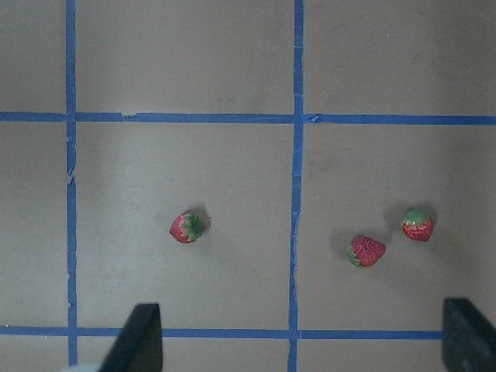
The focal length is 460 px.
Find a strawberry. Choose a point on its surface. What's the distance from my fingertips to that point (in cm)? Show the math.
Where the fingertips would meet: at (298, 311), depth ≈ 16.0 cm
Strawberry: at (365, 250), depth ≈ 47.7 cm
Ahead = object depth - fingertip depth = 47.7 - 16.0 = 31.7 cm
Right of the fingertips ≈ 9.3 cm
Down from the fingertips ≈ 5.1 cm
Straight-line distance = √(ahead² + right² + down²) = √(31.7² + 9.3² + 5.1²) = 33.4 cm
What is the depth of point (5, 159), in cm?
49.6
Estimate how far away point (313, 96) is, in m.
0.49
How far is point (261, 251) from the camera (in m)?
0.51
